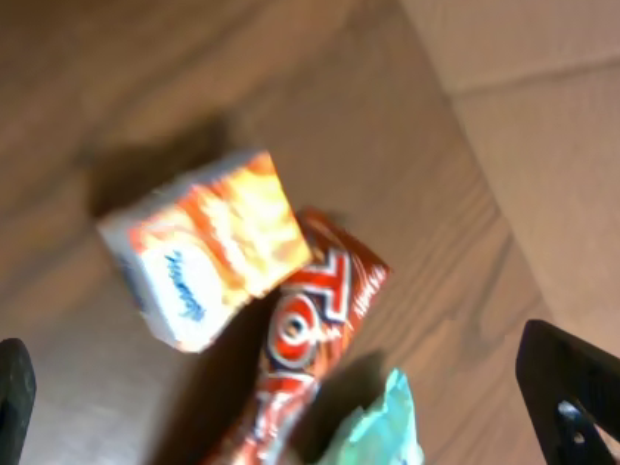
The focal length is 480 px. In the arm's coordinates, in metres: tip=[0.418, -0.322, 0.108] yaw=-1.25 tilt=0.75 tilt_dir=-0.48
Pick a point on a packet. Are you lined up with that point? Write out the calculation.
Packet: pixel (207, 244)
Spot straight below the gripper: (104, 298)
Offset right in the image ≈ 0.030 m
Offset up in the image ≈ 0.023 m
Image right, in the arm's axes = (cos(yaw), sin(yaw)) = (cos(-1.25), sin(-1.25)) = (0.315, -0.949)
Image up, in the arm's axes = (-sin(yaw), cos(yaw)) = (0.949, 0.315)
Move = offset right × image right + offset up × image up = 0.030 × (0.315, -0.949) + 0.023 × (0.949, 0.315) = (0.031, -0.021) m
Target = tip + move = (0.418, -0.322) + (0.031, -0.021) = (0.449, -0.343) m
Distance to move = √(0.031² + (-0.021)²) = 0.037 m
Lined up (within 0.02 m)? 0.037 ≥ 0.02, so no
